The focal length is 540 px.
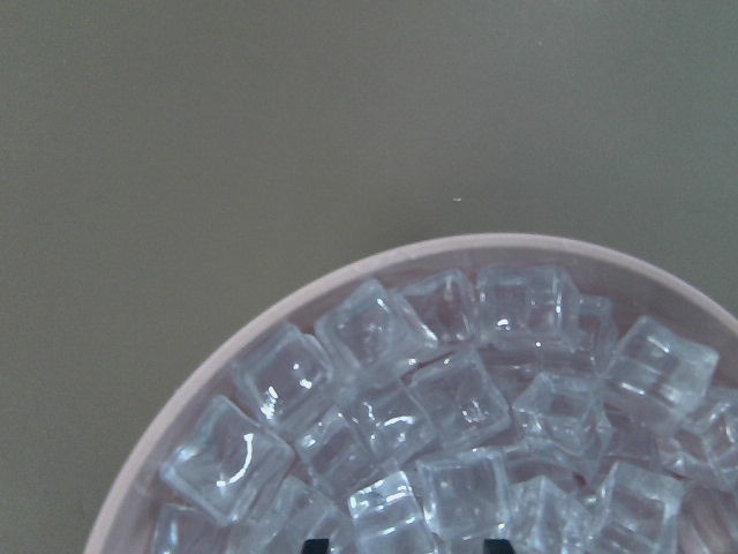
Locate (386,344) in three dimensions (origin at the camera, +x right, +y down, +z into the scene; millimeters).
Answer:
(5, 18, 152)

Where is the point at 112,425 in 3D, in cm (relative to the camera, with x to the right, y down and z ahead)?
(-9.9, 5.6, 20.6)

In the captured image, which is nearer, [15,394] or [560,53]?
[15,394]

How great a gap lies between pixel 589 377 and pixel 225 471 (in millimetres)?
110

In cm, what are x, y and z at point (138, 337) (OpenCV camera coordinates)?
(-9.0, 2.2, 20.8)

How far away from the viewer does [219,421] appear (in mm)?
143

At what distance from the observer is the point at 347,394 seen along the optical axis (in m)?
0.157

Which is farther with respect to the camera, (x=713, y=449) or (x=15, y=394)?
(x=15, y=394)

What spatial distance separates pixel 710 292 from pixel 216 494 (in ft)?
0.758

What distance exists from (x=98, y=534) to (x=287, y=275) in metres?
0.114

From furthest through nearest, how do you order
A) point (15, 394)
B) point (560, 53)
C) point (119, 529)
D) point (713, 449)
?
point (560, 53)
point (15, 394)
point (713, 449)
point (119, 529)

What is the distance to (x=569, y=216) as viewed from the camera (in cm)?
23.8

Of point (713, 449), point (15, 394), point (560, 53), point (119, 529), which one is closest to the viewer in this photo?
point (119, 529)

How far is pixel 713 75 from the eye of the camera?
0.251 m

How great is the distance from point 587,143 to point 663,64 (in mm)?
55

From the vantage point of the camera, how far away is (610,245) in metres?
0.241

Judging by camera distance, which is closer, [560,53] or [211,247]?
[211,247]

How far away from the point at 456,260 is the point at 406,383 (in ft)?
0.134

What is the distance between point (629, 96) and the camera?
24.4 cm

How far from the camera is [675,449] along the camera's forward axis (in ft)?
0.529

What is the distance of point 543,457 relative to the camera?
0.166 meters

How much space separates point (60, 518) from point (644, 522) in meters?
0.205

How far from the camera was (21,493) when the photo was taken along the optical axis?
20.0 centimetres
